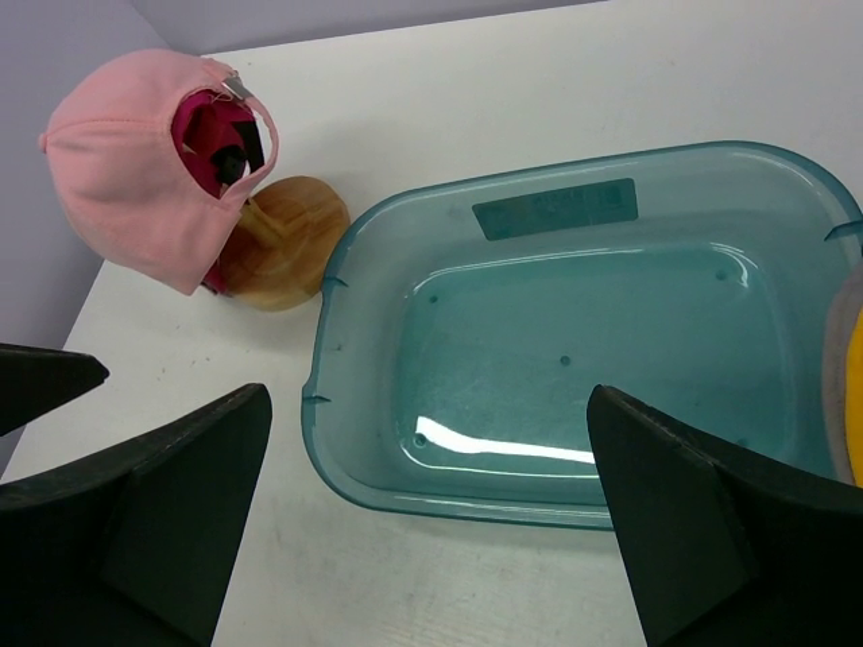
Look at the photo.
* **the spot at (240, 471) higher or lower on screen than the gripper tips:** lower
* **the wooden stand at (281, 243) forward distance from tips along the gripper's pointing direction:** 33.5 cm
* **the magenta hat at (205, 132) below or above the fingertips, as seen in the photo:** above
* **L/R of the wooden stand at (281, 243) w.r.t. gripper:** left
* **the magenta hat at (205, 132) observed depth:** 41.0 cm
